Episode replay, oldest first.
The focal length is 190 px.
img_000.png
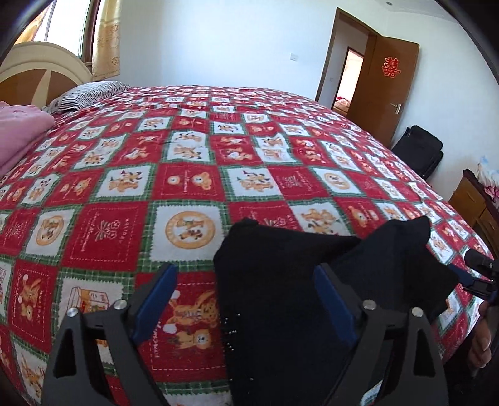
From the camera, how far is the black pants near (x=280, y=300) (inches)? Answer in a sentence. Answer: The camera sees the black pants near (x=280, y=300) at a depth of 5.5 in.
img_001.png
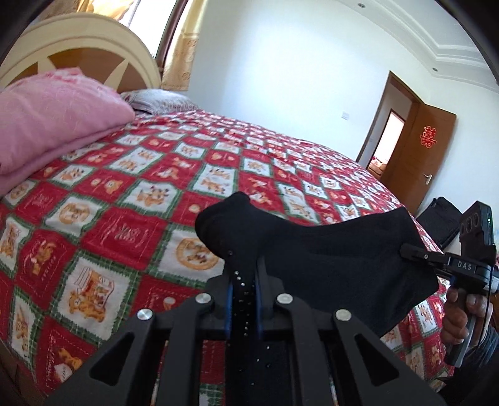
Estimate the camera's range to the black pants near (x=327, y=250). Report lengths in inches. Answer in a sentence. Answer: By my estimate, the black pants near (x=327, y=250) are 6.8 in from the camera.
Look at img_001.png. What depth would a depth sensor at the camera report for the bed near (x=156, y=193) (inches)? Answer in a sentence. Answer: The distance between the lens and the bed near (x=156, y=193) is 11.5 in.
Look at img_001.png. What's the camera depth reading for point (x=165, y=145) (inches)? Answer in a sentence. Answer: Point (x=165, y=145) has a depth from the camera of 19.1 in.
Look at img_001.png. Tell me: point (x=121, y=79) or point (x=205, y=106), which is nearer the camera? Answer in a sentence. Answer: Checking point (x=121, y=79) against point (x=205, y=106), the one with less depth is point (x=121, y=79).
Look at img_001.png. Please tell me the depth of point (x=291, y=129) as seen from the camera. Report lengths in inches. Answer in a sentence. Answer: By my estimate, point (x=291, y=129) is 85.0 in from the camera.
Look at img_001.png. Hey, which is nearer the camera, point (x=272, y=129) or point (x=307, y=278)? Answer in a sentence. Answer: Depth-wise, of point (x=272, y=129) and point (x=307, y=278), the nearer is point (x=307, y=278).
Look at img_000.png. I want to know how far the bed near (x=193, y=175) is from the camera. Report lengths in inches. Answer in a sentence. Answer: The photo places the bed near (x=193, y=175) at a depth of 10.6 in.
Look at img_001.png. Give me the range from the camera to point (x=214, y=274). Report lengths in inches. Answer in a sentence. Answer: Point (x=214, y=274) has a depth from the camera of 8.1 in.
